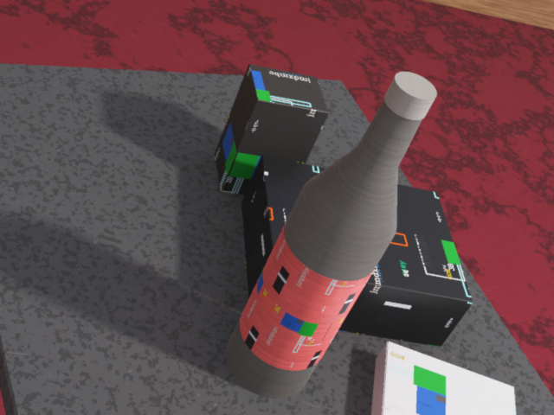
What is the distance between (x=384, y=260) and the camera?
80.4 centimetres

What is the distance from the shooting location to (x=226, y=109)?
101.6 centimetres

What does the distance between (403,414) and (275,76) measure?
13.76 inches

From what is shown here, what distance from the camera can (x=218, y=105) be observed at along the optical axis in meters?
1.015

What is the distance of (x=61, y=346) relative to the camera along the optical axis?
70.0cm

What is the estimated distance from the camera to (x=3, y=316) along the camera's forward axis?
27.66 inches

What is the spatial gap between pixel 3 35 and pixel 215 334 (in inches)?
81.39

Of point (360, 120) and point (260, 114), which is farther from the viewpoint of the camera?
point (360, 120)

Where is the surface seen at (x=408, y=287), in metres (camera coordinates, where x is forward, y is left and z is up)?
(0.787, -0.118, -0.072)

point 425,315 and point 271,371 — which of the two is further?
point 425,315

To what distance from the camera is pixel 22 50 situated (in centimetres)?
256.5

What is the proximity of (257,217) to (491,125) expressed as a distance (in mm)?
2501

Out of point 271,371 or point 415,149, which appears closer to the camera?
point 271,371

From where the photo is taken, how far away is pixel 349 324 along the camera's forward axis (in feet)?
2.660

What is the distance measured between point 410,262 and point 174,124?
0.312 metres

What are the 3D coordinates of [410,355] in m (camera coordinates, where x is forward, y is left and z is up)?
(0.786, -0.120, -0.133)

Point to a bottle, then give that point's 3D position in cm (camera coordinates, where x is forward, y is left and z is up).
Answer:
(326, 251), at (62.3, -3.5, -3.1)

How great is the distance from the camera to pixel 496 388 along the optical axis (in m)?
0.792
